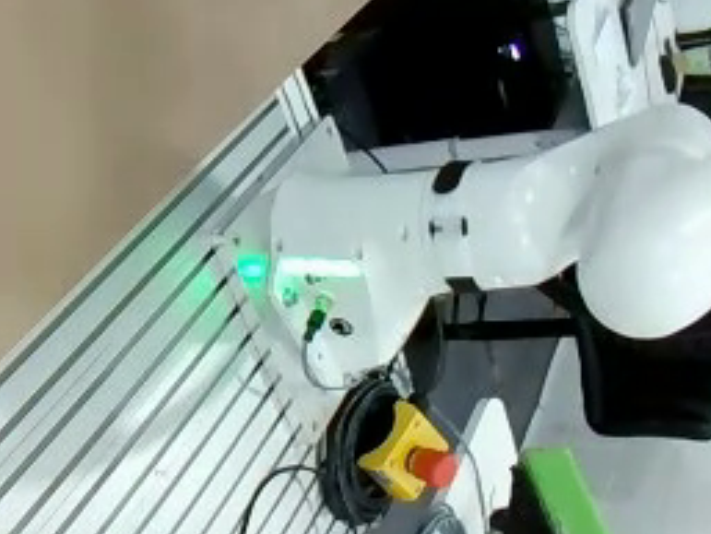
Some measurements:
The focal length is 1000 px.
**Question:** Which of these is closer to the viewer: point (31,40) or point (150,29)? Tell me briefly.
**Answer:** Looking at point (31,40) and point (150,29), the camera sits closer to point (31,40).

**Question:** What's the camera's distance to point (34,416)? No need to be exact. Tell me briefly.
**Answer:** Point (34,416) lies at roughly 0.65 metres from the camera.

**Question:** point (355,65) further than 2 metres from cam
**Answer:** yes

